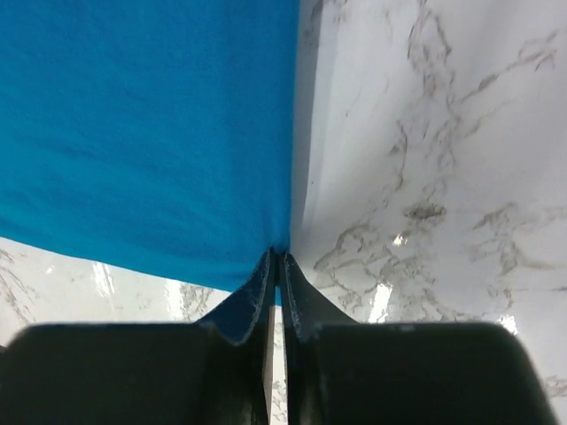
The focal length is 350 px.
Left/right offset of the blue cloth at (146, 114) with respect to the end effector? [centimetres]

About 5.5 centimetres to the left, I think.

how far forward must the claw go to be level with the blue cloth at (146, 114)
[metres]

The blue cloth at (146, 114) is 0.045 metres ahead.

